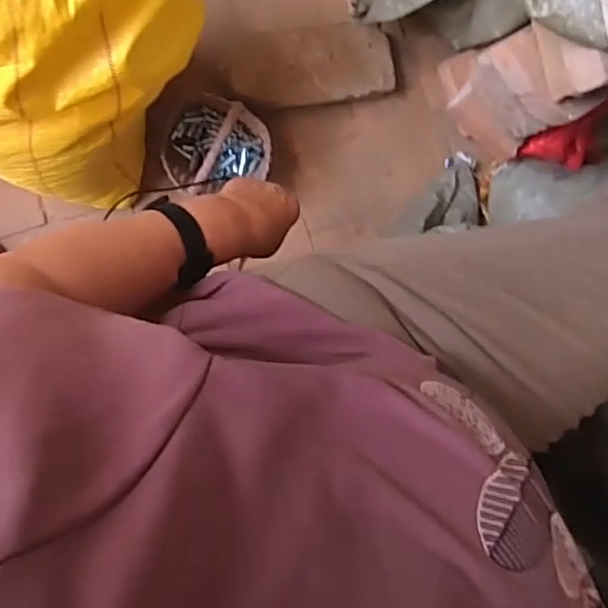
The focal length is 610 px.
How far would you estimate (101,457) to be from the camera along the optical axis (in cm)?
21.5

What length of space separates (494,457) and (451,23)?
0.666 metres

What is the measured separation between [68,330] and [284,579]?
13.6 cm

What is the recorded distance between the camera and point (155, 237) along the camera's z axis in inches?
17.71

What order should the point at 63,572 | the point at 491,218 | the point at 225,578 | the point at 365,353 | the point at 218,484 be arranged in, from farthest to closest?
the point at 491,218
the point at 365,353
the point at 218,484
the point at 225,578
the point at 63,572

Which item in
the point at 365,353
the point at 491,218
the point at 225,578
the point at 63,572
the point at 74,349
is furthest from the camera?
the point at 491,218

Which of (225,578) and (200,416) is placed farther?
(200,416)

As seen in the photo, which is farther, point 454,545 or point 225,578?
point 454,545

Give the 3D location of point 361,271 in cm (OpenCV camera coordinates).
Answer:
(4.1, -3.3, 49.6)

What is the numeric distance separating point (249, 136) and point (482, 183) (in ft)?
1.121

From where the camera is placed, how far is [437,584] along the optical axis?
0.288 meters

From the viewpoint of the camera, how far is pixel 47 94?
478mm

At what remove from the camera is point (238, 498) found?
244 mm

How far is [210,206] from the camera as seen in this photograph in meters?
0.507

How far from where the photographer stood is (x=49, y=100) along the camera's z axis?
483 mm

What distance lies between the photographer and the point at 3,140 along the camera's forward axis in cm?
55.0

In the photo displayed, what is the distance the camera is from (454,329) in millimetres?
489

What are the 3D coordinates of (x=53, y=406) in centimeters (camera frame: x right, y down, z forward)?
(-9.3, 3.5, 22.6)

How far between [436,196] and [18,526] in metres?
0.784

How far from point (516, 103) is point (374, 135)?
0.229 metres

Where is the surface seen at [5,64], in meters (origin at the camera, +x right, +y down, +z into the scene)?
(-0.244, -0.193, 0.434)

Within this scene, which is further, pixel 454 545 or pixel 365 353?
pixel 365 353

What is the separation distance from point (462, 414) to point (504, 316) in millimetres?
154
